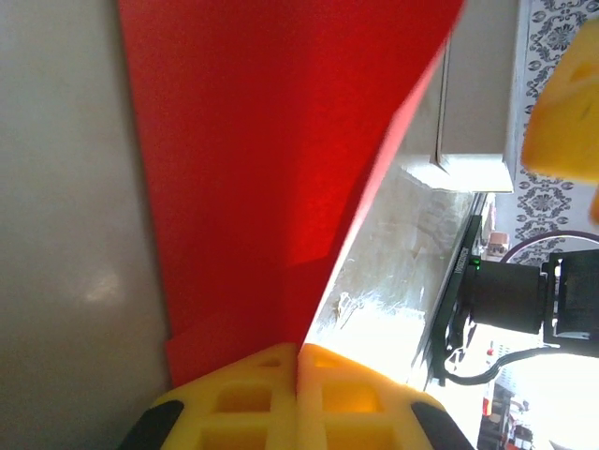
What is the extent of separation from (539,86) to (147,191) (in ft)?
1.943

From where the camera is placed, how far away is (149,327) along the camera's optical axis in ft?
0.224

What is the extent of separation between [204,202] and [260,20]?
0.115ft

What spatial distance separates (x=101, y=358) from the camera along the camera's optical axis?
0.200ft

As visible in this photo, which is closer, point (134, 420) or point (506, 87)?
point (134, 420)

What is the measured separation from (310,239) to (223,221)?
2.0cm

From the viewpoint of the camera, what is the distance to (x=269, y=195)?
7.7cm

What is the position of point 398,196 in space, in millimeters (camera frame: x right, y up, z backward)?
(53, 16, -185)

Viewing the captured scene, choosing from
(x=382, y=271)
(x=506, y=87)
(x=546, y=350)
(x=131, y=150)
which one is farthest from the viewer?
(x=546, y=350)

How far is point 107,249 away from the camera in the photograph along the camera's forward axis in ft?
0.197

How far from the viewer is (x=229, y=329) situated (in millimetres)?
78

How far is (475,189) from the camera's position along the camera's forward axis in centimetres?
34.1

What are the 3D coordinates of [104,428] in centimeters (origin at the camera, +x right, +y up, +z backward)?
(-3.2, -3.4, -6.2)

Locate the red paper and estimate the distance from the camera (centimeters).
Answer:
(262, 170), 7.5 centimeters

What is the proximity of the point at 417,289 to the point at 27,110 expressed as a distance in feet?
0.746

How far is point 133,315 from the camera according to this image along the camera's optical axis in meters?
0.065

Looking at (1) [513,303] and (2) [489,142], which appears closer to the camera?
(2) [489,142]

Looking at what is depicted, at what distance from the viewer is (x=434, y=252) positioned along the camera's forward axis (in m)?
0.268
